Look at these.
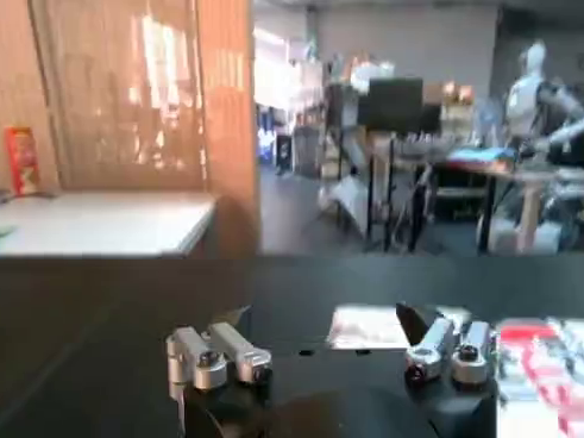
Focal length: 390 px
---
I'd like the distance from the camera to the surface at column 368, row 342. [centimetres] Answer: about 43.1 cm
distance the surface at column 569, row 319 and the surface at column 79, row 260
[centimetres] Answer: about 76.0 cm
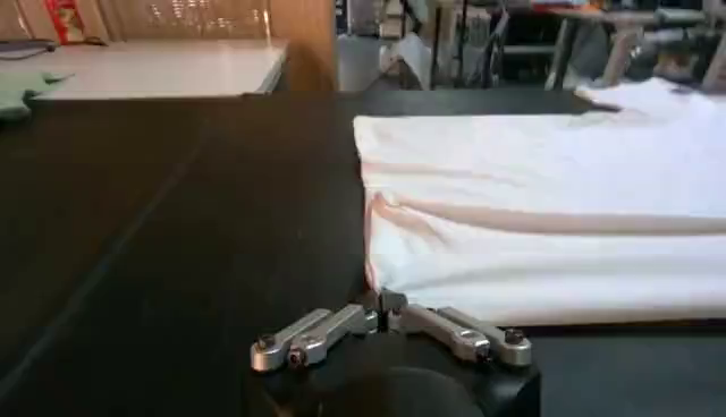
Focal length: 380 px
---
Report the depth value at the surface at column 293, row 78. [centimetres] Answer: about 111.1 cm
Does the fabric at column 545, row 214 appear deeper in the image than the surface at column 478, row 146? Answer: no
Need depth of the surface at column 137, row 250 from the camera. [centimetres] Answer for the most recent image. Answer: about 27.9 cm
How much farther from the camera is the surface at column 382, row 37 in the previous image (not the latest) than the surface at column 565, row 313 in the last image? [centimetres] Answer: 642.4 cm
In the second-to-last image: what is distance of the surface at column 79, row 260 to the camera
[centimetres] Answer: about 70.2 cm
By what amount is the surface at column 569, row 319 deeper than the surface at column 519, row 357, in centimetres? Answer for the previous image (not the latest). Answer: about 10.9 cm
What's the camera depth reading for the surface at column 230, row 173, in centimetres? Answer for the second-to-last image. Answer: about 121.7 cm
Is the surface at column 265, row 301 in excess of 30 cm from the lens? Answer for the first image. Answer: yes
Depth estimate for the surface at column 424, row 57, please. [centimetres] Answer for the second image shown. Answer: about 329.3 cm
